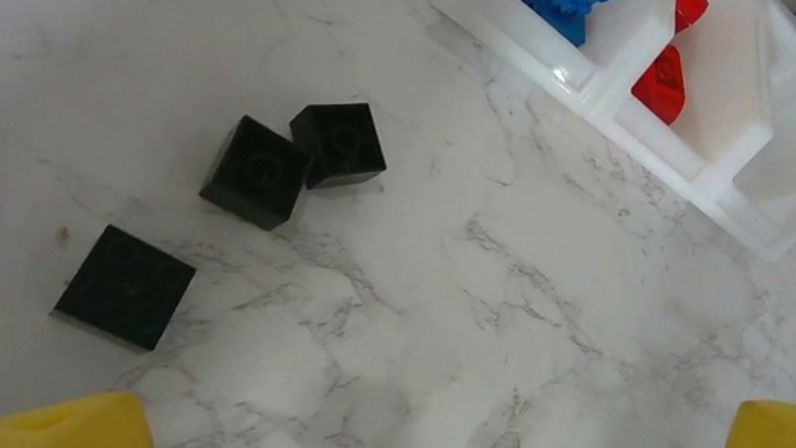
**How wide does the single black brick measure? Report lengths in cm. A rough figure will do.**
Approx. 3 cm

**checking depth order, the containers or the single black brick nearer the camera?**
The single black brick

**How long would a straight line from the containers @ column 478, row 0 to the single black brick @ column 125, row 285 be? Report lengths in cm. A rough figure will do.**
Approx. 22 cm

